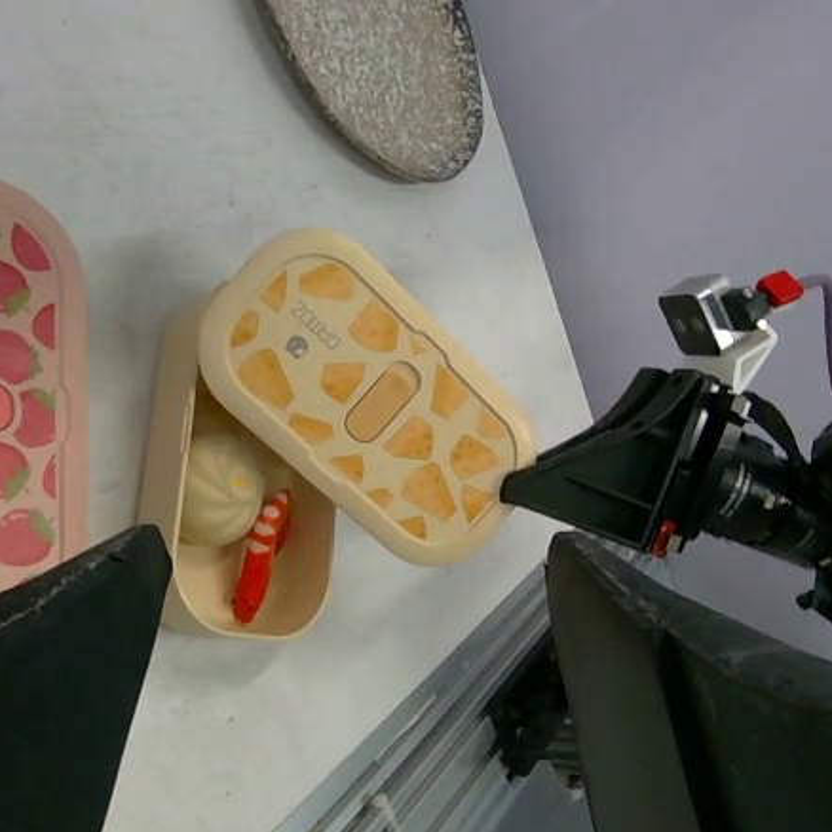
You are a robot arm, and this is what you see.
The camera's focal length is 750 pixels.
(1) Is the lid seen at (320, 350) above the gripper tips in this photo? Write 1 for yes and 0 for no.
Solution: 1.
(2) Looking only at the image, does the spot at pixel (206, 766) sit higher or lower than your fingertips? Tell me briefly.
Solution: The spot at pixel (206, 766) is lower in the image.
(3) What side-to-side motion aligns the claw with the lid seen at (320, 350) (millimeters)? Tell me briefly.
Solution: 24 millimeters left to line up with the lid seen at (320, 350).
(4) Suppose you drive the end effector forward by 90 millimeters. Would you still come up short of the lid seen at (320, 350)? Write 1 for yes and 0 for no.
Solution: 1
